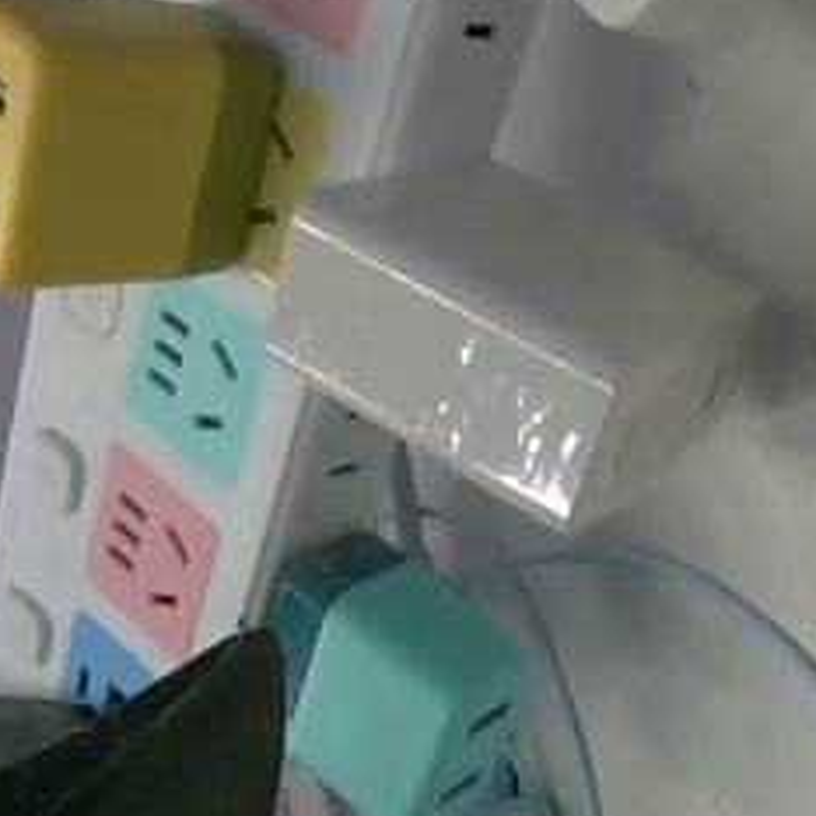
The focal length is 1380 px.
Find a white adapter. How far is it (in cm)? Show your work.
Pixel: (492, 320)
Edge pixels: (303, 211), (696, 434)
Apparent span = sqrt((696 - 303)^2 + (434 - 211)^2) = 452 px
Actual span ≈ 6.5 cm
Distance from the camera = focal length * actual span / apparent span = 1380 * 6.5 / 452 = 19.8 cm
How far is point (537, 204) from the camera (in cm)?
21.2
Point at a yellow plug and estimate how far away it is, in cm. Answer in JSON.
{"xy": [103, 120], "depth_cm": 19.8}
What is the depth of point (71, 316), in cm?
26.5
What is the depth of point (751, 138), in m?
0.224
